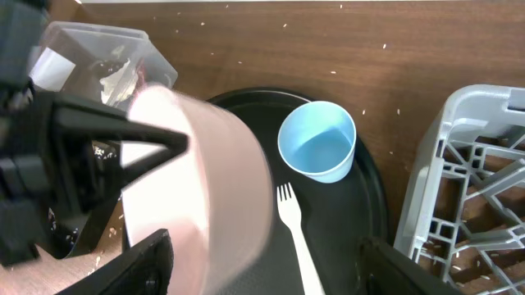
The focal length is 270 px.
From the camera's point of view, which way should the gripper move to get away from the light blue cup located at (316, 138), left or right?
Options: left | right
left
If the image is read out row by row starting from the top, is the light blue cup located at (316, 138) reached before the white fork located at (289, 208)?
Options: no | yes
yes
